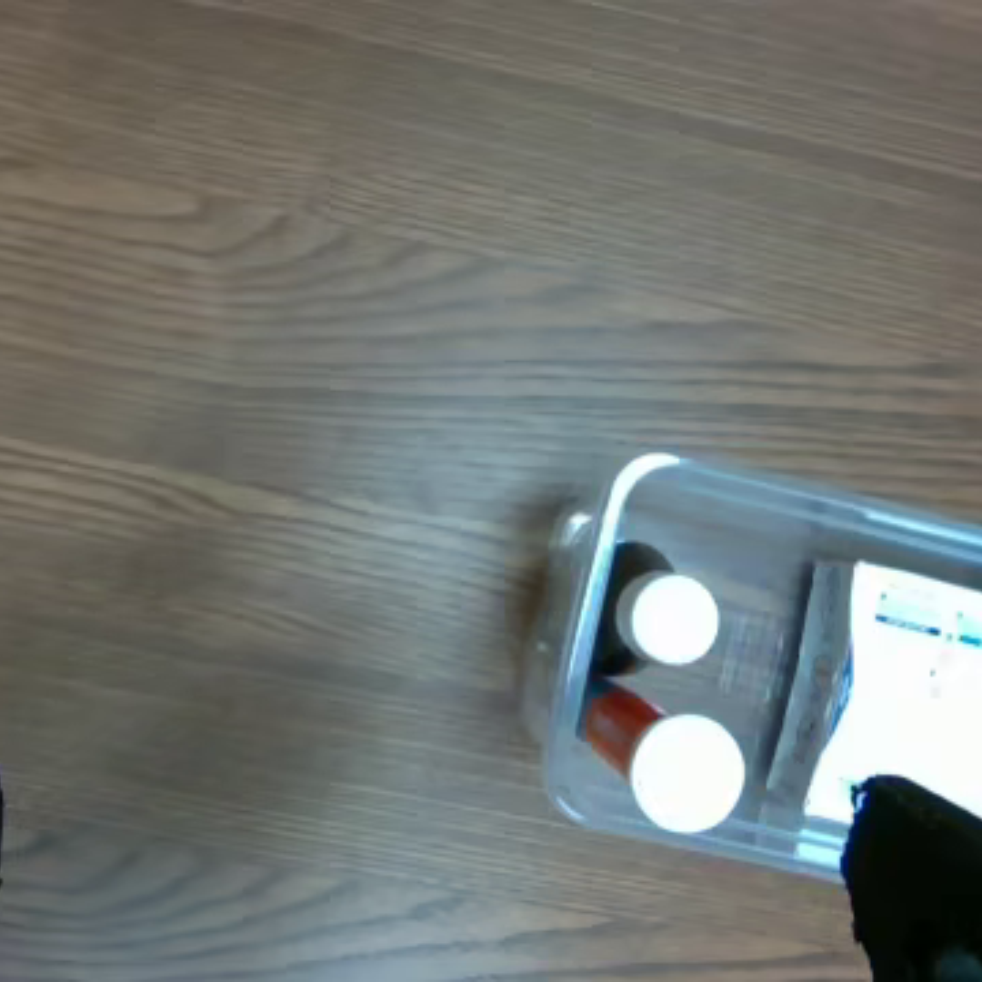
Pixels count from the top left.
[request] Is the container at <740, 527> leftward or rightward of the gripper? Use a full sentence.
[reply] To grasp the container at <740, 527>, the jaws have to slide right.
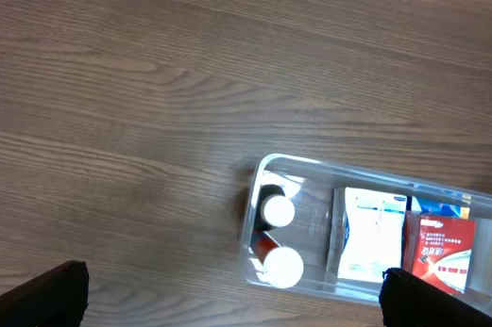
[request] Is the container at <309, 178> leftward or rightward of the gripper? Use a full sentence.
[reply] To grasp the container at <309, 178>, the jaws have to slide right.
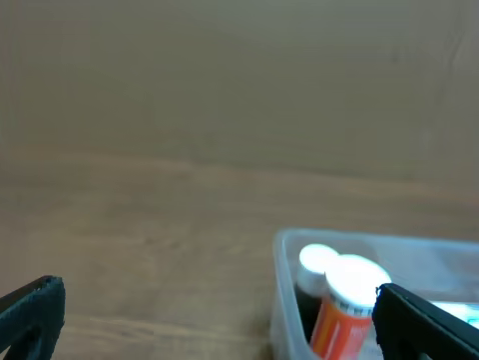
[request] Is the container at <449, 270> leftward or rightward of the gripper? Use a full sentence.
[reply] To grasp the container at <449, 270>, the jaws have to slide right.
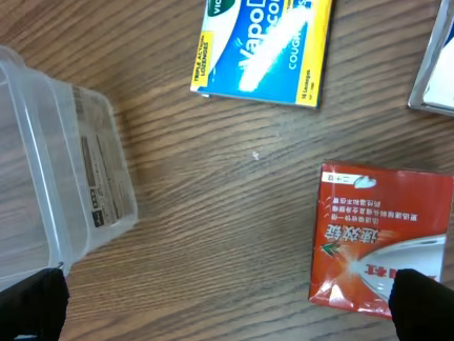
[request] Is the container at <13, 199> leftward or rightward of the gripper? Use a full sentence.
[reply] To grasp the container at <13, 199>, the jaws have to slide left.
